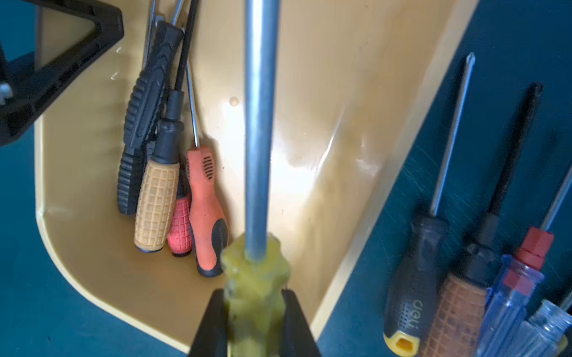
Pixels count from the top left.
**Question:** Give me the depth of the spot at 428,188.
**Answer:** 20.4 centimetres.

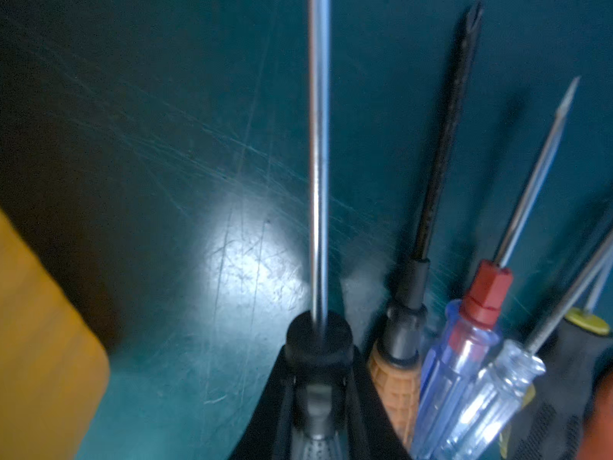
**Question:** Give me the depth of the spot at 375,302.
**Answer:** 11.7 centimetres.

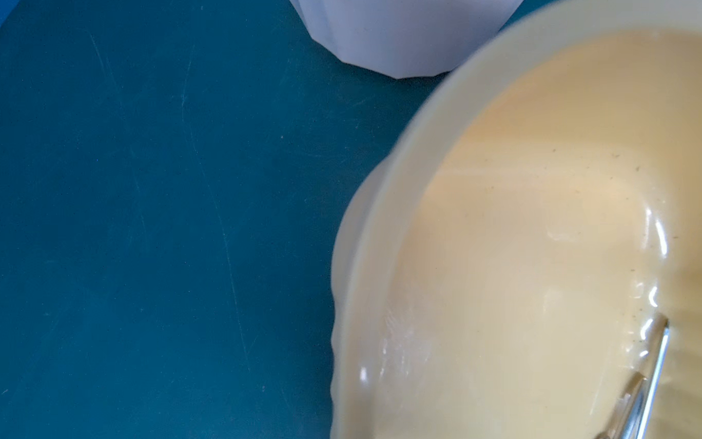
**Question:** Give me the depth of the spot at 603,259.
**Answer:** 14.2 centimetres.

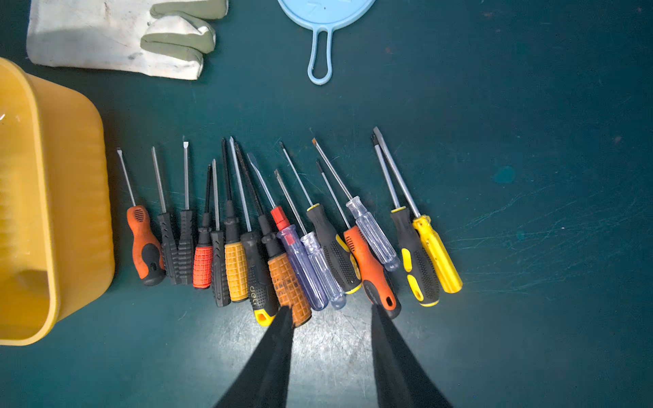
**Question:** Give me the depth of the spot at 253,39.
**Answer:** 25.2 centimetres.

